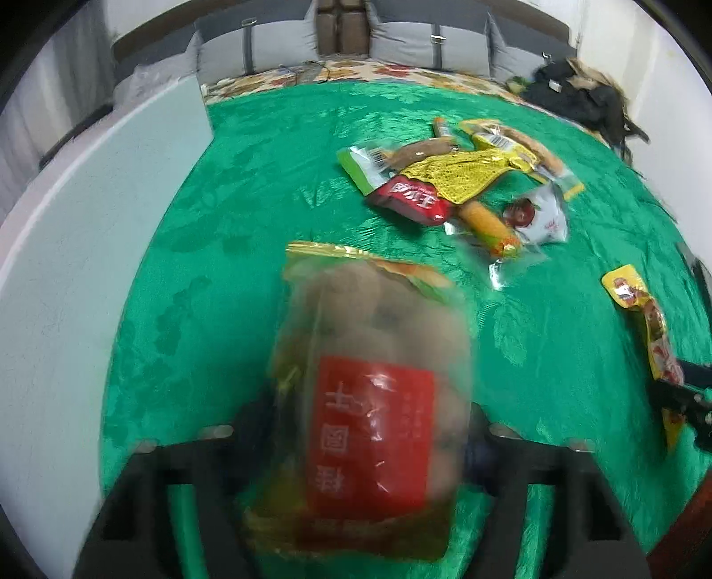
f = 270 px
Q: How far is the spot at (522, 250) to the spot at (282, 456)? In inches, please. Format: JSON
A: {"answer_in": 7}
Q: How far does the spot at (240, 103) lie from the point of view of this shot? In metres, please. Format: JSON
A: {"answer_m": 0.35}
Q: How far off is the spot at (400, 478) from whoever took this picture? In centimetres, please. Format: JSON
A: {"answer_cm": 7}
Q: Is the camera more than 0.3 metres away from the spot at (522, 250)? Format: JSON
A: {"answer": false}
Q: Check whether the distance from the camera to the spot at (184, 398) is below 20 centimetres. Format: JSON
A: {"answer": true}
